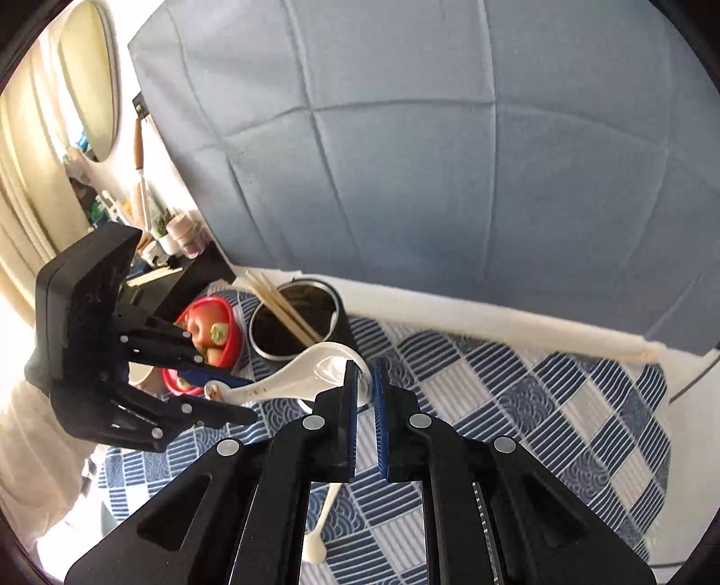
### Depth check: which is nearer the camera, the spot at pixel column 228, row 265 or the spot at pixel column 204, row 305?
The spot at pixel column 204, row 305

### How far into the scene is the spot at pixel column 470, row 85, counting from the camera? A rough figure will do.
Roughly 19 cm

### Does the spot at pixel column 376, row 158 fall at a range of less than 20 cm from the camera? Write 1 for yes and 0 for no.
0

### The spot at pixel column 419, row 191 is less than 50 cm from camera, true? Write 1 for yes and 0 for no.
1

